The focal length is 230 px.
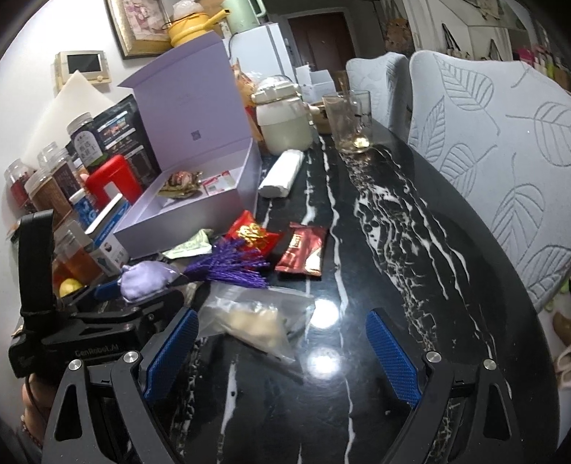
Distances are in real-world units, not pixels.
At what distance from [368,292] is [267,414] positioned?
120 mm

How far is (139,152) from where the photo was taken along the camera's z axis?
40.9 cm

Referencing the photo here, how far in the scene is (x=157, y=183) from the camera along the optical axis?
1.353 ft

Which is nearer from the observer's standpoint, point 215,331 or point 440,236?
point 215,331

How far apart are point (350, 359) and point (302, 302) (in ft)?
0.194

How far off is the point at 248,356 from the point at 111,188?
0.371 metres

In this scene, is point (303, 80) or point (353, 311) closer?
point (353, 311)

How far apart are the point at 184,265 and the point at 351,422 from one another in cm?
19.1

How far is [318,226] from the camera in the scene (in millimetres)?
239

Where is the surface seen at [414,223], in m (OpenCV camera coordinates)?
(0.137, -0.010, 0.212)

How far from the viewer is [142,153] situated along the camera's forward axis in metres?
0.416

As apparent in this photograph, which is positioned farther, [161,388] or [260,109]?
[260,109]

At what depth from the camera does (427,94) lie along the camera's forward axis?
0.981 feet

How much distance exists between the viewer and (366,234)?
21.8cm

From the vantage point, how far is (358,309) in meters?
0.160

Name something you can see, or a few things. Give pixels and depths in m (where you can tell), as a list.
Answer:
- purple tassel (232,266): 0.194 m
- clear plastic bag (250,317)
- red foil packet (252,233): 0.217 m

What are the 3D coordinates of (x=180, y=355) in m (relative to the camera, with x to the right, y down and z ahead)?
(-0.048, 0.056, 0.083)

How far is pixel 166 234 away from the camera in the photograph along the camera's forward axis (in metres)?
0.278
